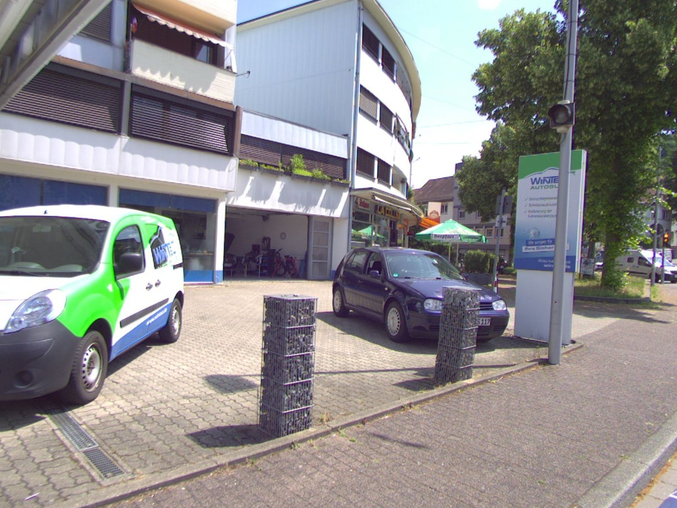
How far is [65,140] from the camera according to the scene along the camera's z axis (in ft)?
38.8

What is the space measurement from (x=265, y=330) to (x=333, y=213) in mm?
12483

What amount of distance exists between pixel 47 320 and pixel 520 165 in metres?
7.51

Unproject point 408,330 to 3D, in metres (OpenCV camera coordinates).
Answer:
(1.02, 1.10, 7.19)

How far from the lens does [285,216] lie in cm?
2213

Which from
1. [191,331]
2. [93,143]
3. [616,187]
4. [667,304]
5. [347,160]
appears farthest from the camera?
[347,160]

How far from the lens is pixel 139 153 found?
13.2 meters

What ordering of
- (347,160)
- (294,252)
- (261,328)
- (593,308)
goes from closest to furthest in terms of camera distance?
(261,328)
(593,308)
(347,160)
(294,252)

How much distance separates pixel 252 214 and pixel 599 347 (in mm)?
17770

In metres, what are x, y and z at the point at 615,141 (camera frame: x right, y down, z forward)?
(9.73, -3.83, 17.75)

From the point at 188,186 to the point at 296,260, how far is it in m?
7.68

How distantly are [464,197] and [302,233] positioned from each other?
2528 cm

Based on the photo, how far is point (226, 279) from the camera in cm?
1684

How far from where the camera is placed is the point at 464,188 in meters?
43.5

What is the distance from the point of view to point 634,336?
31.1ft

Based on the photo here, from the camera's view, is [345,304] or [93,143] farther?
[93,143]

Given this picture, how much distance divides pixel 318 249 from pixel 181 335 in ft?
43.8

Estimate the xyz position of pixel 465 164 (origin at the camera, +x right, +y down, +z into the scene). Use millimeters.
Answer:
(10798, -7351, 42096)

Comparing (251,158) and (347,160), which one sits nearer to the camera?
(251,158)

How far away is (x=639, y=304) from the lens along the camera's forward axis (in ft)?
49.3

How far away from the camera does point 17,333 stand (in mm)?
3376

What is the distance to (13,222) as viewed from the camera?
452 centimetres

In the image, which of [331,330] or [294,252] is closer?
[331,330]
